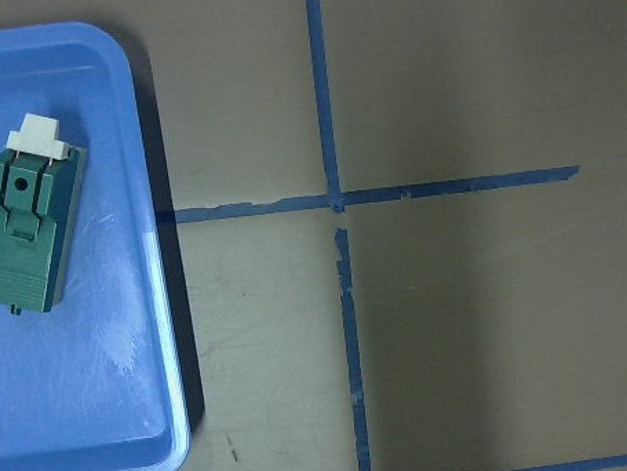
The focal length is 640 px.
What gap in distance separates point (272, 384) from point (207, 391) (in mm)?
51

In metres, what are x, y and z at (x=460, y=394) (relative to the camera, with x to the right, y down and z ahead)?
(0.118, 0.127, 0.501)

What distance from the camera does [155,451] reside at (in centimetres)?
48.7

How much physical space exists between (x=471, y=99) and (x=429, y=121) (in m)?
0.035

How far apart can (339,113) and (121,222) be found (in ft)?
0.594

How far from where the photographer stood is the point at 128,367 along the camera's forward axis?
0.496 metres

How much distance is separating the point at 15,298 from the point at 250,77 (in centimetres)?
23.0

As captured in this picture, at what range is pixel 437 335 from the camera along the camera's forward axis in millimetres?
495

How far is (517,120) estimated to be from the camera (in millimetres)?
478

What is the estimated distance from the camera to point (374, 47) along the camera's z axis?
47.2 centimetres

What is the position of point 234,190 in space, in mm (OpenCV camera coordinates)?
(-59, -33, 484)

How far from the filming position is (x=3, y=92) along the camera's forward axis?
47.5 cm

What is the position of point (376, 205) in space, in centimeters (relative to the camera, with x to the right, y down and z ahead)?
(4.8, -2.2, 48.5)

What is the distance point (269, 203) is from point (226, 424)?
0.588ft

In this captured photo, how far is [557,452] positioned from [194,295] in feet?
1.045

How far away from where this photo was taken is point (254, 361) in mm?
497

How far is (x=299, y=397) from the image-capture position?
501 millimetres

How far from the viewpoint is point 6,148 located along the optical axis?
0.445 metres
